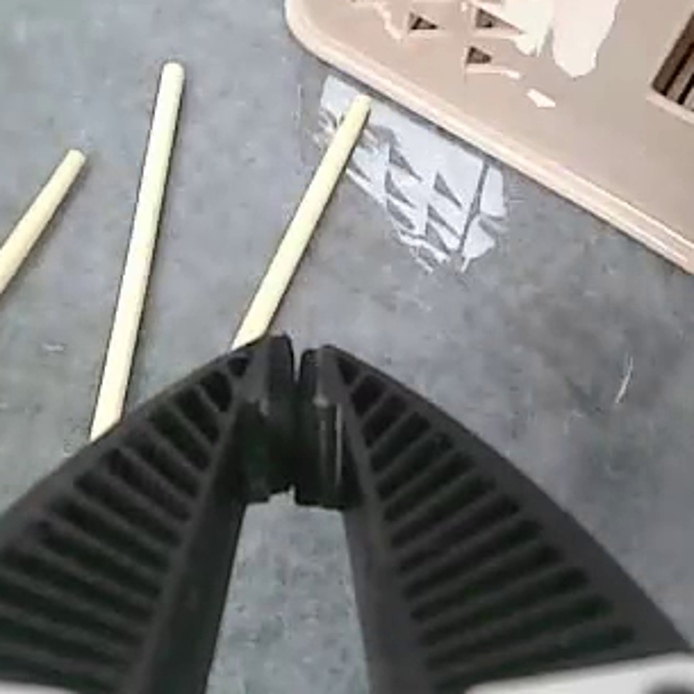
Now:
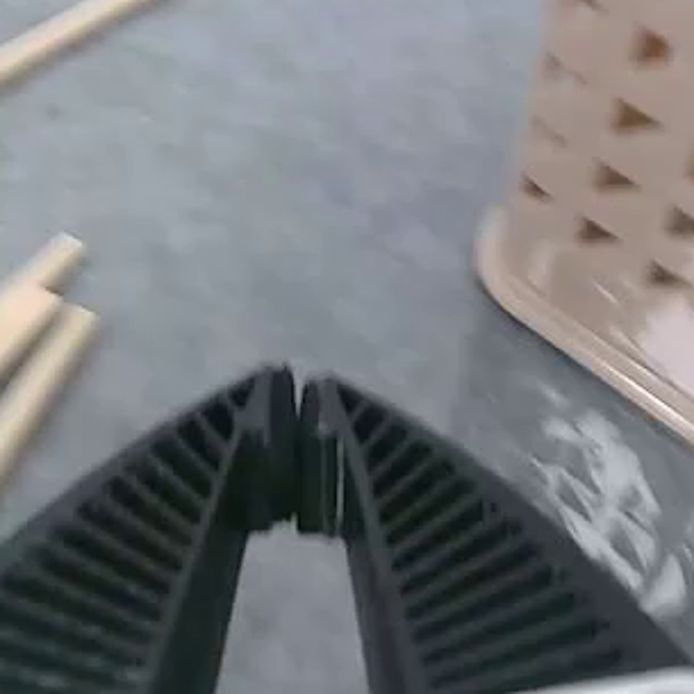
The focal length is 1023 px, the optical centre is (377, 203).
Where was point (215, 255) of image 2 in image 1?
[57, 44]
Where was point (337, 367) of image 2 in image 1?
[178, 126]
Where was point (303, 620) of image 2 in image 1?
[180, 324]
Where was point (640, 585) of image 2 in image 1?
[432, 257]
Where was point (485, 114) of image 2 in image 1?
out of view
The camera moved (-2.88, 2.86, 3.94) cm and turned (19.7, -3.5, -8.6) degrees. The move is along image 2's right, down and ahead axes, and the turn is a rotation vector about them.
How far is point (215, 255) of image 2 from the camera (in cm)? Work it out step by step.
In image 1: (57, 44)
Lens distortion: small
With the camera's turn undone = (57, 44) rotated by (-19.7, 3.5, 8.6) degrees = (125, 357)
Parallax in y = 357 - 255 = 102 px
Pixels from centre = 357 - 203 = 154 px
Depth = (focal length * move down - pixels from centre * move ahead) / parallax = (1023 * 2.86 - 154 * 3.94) / 102 = (2925.78 - 606.76) / 102 = 2319.02 / 102 = 22.7 cm
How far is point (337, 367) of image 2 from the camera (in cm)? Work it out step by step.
In image 1: (178, 126)
Lens distortion: small
With the camera's turn undone = (178, 126) rotated by (-19.7, 3.5, 8.6) degrees = (225, 457)
Parallax in x = 225 - 337 = -112 px
Pixels from centre = 225 - 377 = -152 px
Depth = (focal length * move right - pixels from centre * move ahead) / parallax = (1023 * (-2.88) - (-152) * 3.94) / (-112) = (-2946.24 - (-598.88)) / (-112) = -2347.36 / (-112) = 21.0 cm
